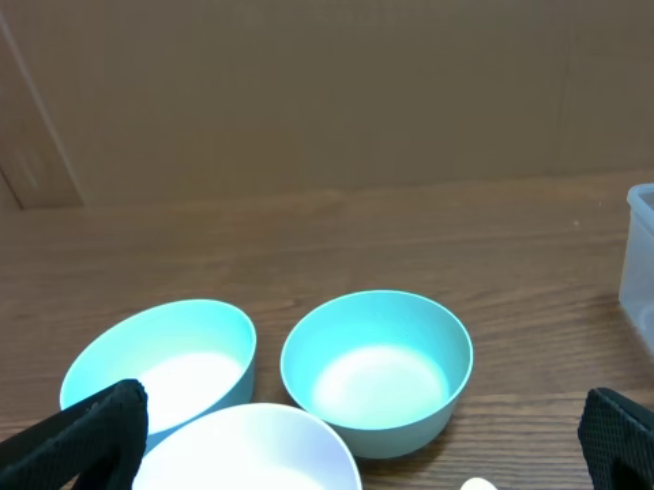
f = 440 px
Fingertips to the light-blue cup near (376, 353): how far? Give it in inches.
9.5 inches
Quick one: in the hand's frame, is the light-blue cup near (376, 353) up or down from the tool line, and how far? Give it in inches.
5.7 inches down
